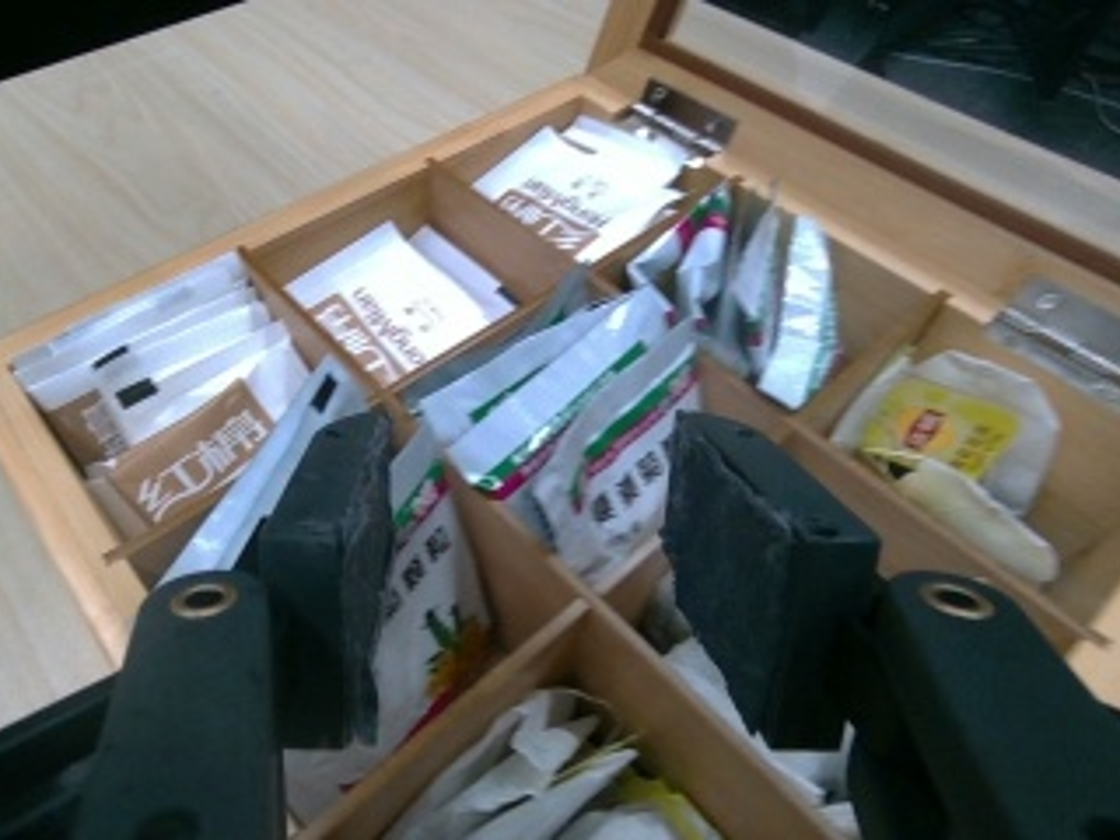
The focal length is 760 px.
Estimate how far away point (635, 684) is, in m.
0.152
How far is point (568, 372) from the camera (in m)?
0.177
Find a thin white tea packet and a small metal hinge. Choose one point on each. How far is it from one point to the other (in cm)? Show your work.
Thin white tea packet: pixel (603, 481), depth ~ 17.4 cm
Small metal hinge: pixel (1111, 358), depth ~ 19.3 cm
Gap across the image ~ 13.7 cm
Depth gap = 19.3 - 17.4 = 1.9 cm
Total distance = sqrt(gap across the image**2 + depth gap**2) = sqrt(13.7**2 + 1.9**2) = 13.8 cm
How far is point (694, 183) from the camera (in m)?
0.249
